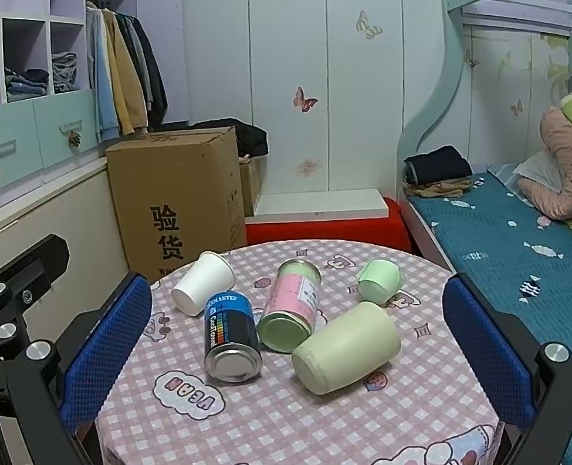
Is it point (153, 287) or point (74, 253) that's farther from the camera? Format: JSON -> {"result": "point (74, 253)"}
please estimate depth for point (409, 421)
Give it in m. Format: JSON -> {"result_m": 0.331}
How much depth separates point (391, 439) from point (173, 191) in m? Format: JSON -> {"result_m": 0.921}
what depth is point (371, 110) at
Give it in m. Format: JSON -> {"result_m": 1.764}
